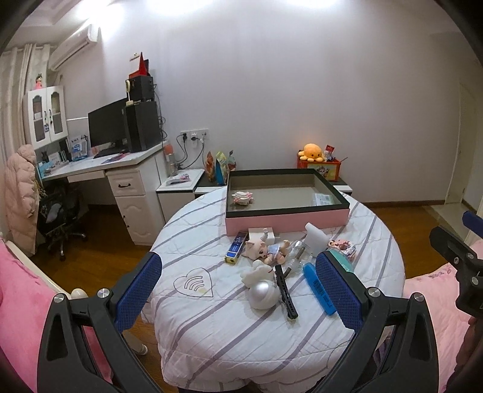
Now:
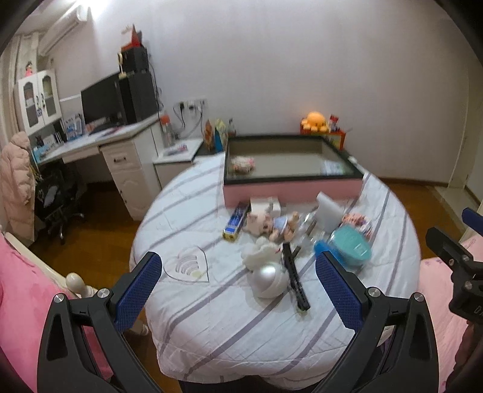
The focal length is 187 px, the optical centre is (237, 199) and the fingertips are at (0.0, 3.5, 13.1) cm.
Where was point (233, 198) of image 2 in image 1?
[234, 228]
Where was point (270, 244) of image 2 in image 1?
[264, 265]
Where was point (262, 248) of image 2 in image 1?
[257, 268]
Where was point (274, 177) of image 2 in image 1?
[270, 209]
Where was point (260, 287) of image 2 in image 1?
[256, 300]
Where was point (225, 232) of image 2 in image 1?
[226, 256]
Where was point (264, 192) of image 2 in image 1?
[261, 223]
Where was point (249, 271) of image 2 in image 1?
[247, 288]
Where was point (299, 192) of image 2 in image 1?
[291, 222]
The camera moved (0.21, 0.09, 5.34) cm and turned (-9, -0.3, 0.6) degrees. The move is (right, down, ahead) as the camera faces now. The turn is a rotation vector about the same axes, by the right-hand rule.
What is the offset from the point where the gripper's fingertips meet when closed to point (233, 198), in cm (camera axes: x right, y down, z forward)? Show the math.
Same point in image 1: (234, 228)
Lens distortion: small
Without the rotation = (234, 228) rotated by (9, 0.3, -0.6) degrees = (235, 198)
Parallax in x = 235 - 233 = 2 px, too small to triangulate
Estimated depth ≈ 33.1 cm
Right of the camera = (x - centre x) × depth / focal length = (233 - 237) × 33.1 / 187 = -0.7 cm
Down from the camera = (y - centre y) × depth / focal length = (198 - 199) × 33.1 / 187 = -0.2 cm
From the fingertips = (right, down, depth) - fingertips = (-0.7, -0.2, 33.1) - (0.0, 3.5, 13.1) = (-0.7, -3.7, 20.0) cm
Between the fingers? no
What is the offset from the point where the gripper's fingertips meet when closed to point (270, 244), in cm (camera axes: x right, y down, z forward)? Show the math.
Same point in image 1: (264, 265)
Lens distortion: too large to triangulate
Estimated depth ≈ 21.5 cm
Right of the camera ≈ 4.0 cm
Down from the camera ≈ 5.4 cm
From the fingertips = (right, down, depth) - fingertips = (4.0, 5.4, 21.5) - (0.0, 3.5, 13.1) = (4.0, 1.9, 8.4) cm
Between the fingers? no
